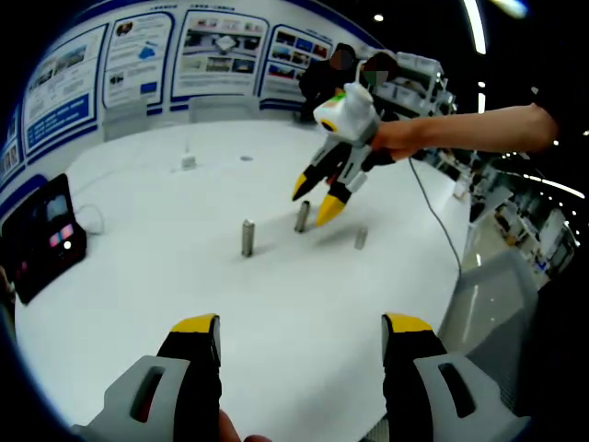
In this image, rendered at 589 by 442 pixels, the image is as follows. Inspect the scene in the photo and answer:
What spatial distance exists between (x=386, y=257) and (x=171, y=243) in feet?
1.148

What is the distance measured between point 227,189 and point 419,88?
3.776 metres

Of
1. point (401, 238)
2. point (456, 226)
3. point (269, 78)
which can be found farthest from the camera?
point (269, 78)

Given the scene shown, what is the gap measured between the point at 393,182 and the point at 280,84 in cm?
210.3

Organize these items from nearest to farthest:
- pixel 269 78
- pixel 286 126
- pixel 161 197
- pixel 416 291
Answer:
pixel 416 291 → pixel 161 197 → pixel 286 126 → pixel 269 78

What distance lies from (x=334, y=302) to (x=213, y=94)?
2198 millimetres

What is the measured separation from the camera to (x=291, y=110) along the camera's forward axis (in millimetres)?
2300

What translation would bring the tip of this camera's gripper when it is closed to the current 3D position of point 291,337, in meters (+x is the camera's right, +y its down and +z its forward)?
(-0.010, 0.061, 0.070)

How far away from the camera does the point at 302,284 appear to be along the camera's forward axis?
0.245 meters

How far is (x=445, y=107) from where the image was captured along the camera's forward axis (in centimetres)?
201.8

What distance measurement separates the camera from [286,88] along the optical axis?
202.0 centimetres

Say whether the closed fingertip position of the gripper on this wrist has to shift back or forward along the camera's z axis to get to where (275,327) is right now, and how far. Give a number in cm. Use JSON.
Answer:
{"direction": "forward", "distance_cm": 7.6}

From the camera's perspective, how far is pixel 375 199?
492mm

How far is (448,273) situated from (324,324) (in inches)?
12.16

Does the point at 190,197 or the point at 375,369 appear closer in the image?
the point at 375,369

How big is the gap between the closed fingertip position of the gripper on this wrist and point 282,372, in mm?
96

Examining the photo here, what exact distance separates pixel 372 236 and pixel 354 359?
0.239 metres

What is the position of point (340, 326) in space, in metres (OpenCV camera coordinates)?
(0.051, 0.119, 0.206)

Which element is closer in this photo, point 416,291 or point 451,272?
point 416,291

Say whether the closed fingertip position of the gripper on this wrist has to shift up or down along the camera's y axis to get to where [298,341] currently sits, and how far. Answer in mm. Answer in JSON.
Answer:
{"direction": "down", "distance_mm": 65}

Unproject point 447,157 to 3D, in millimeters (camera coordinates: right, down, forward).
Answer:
(4313, -1953, 4151)

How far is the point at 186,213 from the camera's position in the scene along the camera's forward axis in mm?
299

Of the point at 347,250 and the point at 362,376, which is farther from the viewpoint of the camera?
the point at 347,250

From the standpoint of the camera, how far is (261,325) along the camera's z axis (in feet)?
0.623

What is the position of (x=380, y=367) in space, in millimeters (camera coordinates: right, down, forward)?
(95, 163, 166)

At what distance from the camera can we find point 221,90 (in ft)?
5.232

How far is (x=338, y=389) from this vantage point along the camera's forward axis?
0.474 feet
